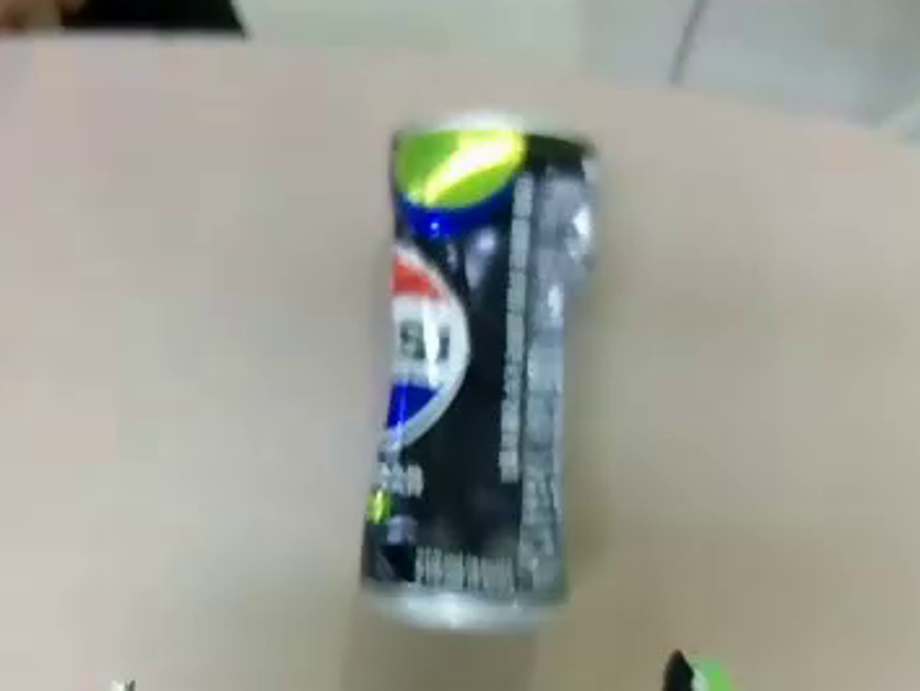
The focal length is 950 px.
Determine the physical width of the black can @ (x=474, y=372). Report lengths in m. Answer in a sentence. Answer: The physical width of the black can @ (x=474, y=372) comes out to 0.041 meters.
how big is the black can @ (x=474, y=372) lengthwise
Report lengths in m. Answer in a sentence. Answer: The real-world length of the black can @ (x=474, y=372) comes to approximately 0.115 meters.
Estimate depth: the black can @ (x=474, y=372). Report lengths in m. Answer in a sentence. Answer: As far as I can tell, the black can @ (x=474, y=372) is 0.211 meters from the camera.
